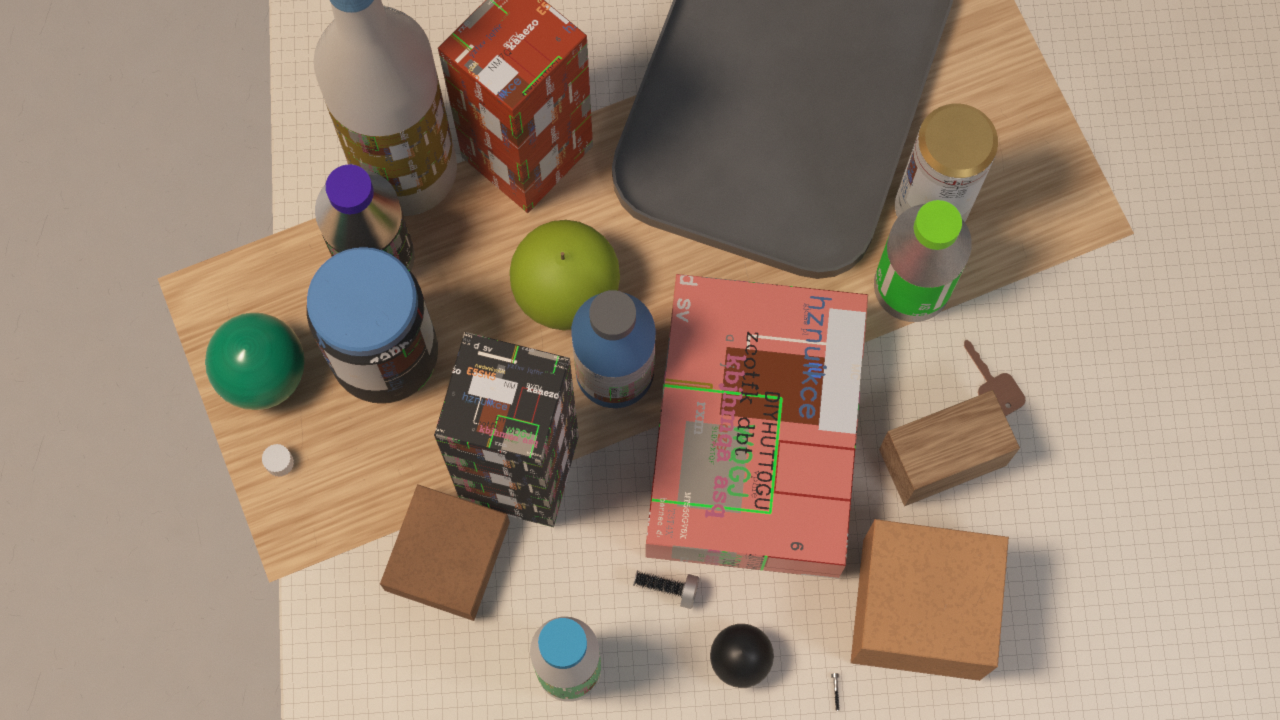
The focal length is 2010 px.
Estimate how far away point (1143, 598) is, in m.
1.38
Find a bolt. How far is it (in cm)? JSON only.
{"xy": [670, 586], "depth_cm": 136.5}
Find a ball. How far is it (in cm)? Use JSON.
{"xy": [254, 361], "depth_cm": 135.5}
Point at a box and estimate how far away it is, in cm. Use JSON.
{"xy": [445, 552], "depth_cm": 135.6}
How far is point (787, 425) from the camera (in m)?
1.36
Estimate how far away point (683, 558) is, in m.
1.37
